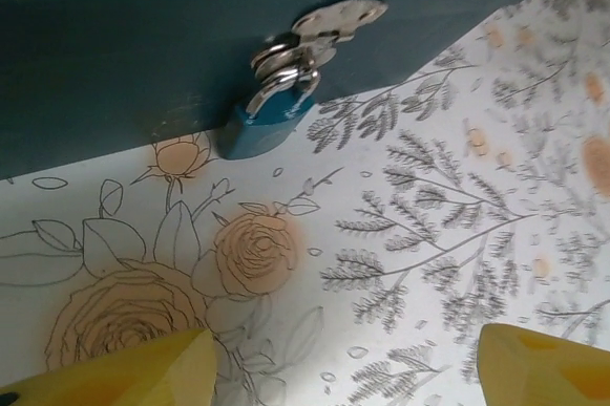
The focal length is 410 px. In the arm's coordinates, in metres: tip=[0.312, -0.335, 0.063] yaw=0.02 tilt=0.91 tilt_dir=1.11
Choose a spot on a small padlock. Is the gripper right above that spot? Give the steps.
Small padlock: at (265, 119)
Spot straight below the gripper: (281, 341)
Gap right in the picture ≈ -0.018 m
Gap up in the picture ≈ 0.060 m
Picture right, in the arm's axes = (cos(yaw), sin(yaw)) = (cos(0.02), sin(0.02)) = (1.000, 0.020)
Picture up, in the arm's axes = (-sin(yaw), cos(yaw)) = (-0.020, 1.000)
Move = gap right × picture right + gap up × picture up = -0.018 × (1.000, 0.020) + 0.060 × (-0.020, 1.000) = (-0.019, 0.060) m
Goal = tip + move = (0.312, -0.335) + (-0.019, 0.060) = (0.293, -0.275) m
Distance to move = √((-0.019)² + 0.060²) = 0.063 m
Lined up (within 0.02 m)? 0.063 ≥ 0.02, so no
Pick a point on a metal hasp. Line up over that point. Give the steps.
Metal hasp: at (338, 18)
Spot straight below the gripper: (281, 341)
Gap right in the picture ≈ -0.017 m, ignoring height (the point only appears right of the landing spot because of the viewpoint)
Gap up in the picture ≈ 0.064 m
Picture right, in the arm's axes = (cos(yaw), sin(yaw)) = (cos(0.02), sin(0.02)) = (1.000, 0.020)
Picture up, in the arm's axes = (-sin(yaw), cos(yaw)) = (-0.020, 1.000)
Move = gap right × picture right + gap up × picture up = -0.017 × (1.000, 0.020) + 0.064 × (-0.020, 1.000) = (-0.018, 0.064) m
Goal = tip + move = (0.312, -0.335) + (-0.018, 0.064) = (0.294, -0.271) m
Distance to move = √((-0.018)² + 0.064²) = 0.066 m
Lined up to begin with (within 0.02 m)? 0.066 ≥ 0.02, so no
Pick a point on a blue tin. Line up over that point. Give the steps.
Blue tin: at (116, 68)
Spot straight below the gripper: (281, 341)
Gap right in the picture ≈ -0.055 m
Gap up in the picture ≈ 0.048 m
Picture right, in the arm's axes = (cos(yaw), sin(yaw)) = (cos(0.02), sin(0.02)) = (1.000, 0.020)
Picture up, in the arm's axes = (-sin(yaw), cos(yaw)) = (-0.020, 1.000)
Move = gap right × picture right + gap up × picture up = -0.055 × (1.000, 0.020) + 0.048 × (-0.020, 1.000) = (-0.056, 0.047) m
Goal = tip + move = (0.312, -0.335) + (-0.056, 0.047) = (0.256, -0.288) m
Distance to move = √((-0.056)² + 0.047²) = 0.073 m
Lined up to begin with (within 0.02 m)? 0.073 ≥ 0.02, so no
